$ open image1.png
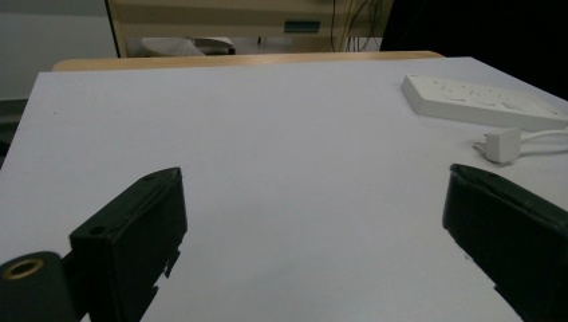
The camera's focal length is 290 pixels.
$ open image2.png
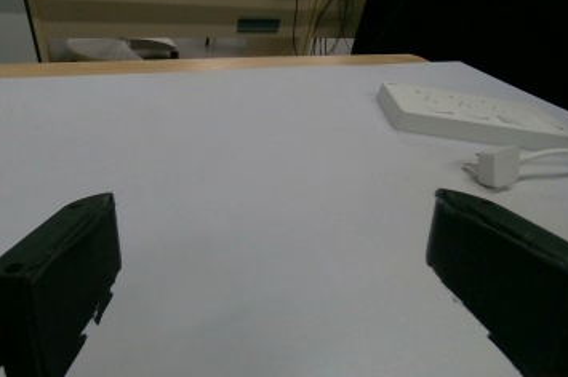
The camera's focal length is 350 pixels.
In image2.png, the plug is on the right.
